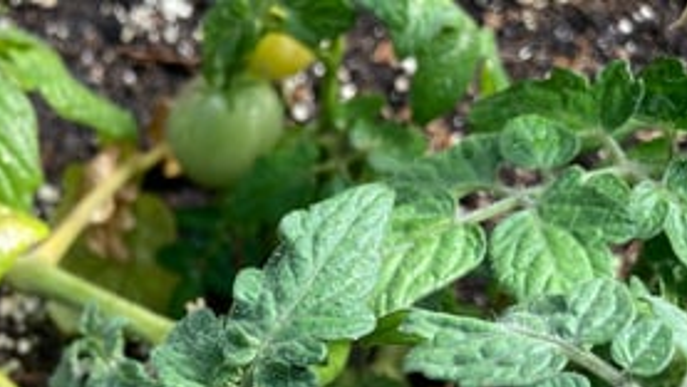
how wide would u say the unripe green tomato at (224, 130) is Roughly 1.2 in
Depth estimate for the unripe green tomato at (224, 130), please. Roughly 23.6 in
